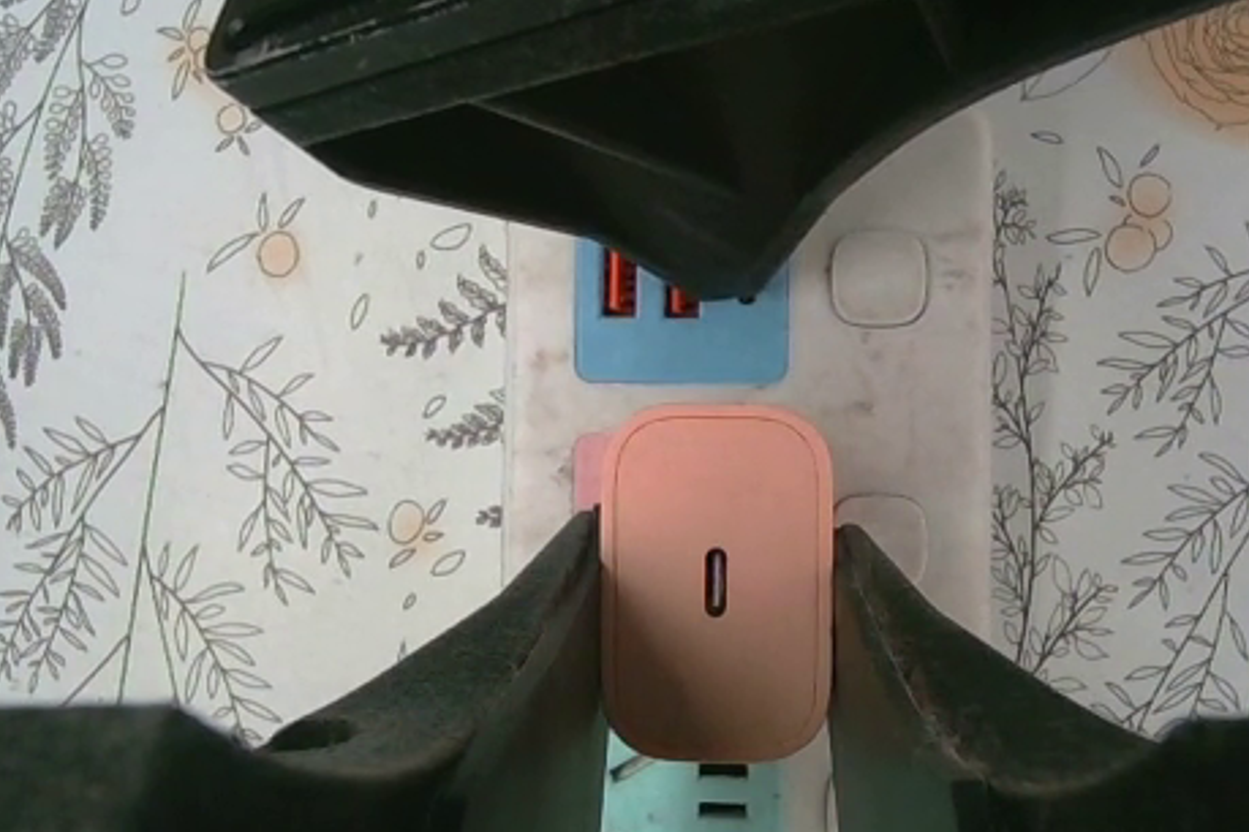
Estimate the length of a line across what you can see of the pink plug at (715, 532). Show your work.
Actual span ≈ 4.2 cm
Edge pixels: (715, 406), (715, 759)
Span in pixels = 759 - 406 = 353 px
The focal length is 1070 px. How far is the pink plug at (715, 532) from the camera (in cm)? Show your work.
Depth = focal length * actual span / span in pixels = 1070 * 4.2 / 353 = 12.7 cm
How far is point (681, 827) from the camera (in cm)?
16.6
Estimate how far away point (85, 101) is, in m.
0.204
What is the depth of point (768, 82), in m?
0.111
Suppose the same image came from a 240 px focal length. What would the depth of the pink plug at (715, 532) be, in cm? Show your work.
Depth = focal length * actual span / span in pixels = 240 * 4.2 / 353 = 2.9 cm
